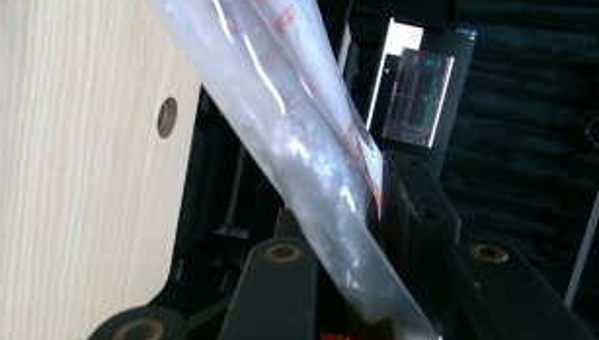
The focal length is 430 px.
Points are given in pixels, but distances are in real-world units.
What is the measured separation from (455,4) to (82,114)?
157.4 cm

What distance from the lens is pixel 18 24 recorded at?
0.269 meters

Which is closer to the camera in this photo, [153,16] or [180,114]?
[153,16]

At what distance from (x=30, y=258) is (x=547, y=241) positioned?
2151 mm

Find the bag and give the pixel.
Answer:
[287,102]

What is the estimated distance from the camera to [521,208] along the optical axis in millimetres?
1952

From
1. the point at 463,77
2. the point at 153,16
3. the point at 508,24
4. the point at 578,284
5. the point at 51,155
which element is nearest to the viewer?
the point at 51,155

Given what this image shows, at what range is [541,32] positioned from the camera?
1.799 m

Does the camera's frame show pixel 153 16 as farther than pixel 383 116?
No

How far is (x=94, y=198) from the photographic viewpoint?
397 millimetres

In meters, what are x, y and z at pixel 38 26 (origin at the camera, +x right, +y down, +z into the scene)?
(-0.171, -0.094, 0.285)

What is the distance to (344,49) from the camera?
1.326 meters

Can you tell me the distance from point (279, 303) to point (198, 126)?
1.213 meters

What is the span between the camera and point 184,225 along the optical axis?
49.84 inches

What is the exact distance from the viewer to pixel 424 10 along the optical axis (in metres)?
1.593

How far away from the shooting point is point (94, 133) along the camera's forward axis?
0.373m

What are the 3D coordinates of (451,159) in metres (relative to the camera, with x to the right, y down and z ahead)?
(0.724, -0.051, 1.971)

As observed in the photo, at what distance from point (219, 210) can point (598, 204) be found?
1711mm
